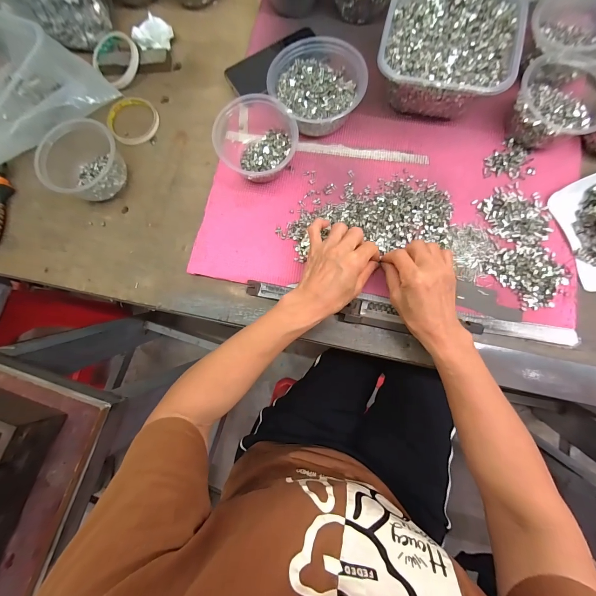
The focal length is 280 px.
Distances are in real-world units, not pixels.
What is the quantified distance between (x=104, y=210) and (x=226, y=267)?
225 millimetres

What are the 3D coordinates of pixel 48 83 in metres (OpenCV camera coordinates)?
(-0.435, -0.375, 0.491)

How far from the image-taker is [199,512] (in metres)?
0.245

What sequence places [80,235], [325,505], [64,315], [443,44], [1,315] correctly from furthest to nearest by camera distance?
1. [64,315]
2. [1,315]
3. [80,235]
4. [443,44]
5. [325,505]

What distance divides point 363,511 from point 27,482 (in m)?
0.465

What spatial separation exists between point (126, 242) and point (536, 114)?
59.2 centimetres

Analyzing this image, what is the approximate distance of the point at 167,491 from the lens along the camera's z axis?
0.237m

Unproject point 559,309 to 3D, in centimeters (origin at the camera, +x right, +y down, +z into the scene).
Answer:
(34.2, 1.6, 36.8)

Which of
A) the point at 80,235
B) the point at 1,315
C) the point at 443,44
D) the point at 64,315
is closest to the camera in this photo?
the point at 443,44

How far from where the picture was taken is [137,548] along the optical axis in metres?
0.192

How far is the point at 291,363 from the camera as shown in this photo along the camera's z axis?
3.502ft

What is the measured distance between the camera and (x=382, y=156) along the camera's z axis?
424 mm

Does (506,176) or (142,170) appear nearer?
(506,176)

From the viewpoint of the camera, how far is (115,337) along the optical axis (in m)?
0.823

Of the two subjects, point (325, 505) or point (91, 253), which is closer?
point (325, 505)

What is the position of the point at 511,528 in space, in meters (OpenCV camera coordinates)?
(0.222, 0.240, 0.293)

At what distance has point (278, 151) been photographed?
0.402 m

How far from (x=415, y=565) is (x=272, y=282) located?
33.4 cm

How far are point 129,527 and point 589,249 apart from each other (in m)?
0.586

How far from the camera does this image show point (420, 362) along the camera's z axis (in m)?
0.379

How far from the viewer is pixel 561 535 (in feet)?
0.852

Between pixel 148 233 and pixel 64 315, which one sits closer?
pixel 148 233

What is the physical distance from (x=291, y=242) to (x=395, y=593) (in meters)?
0.379
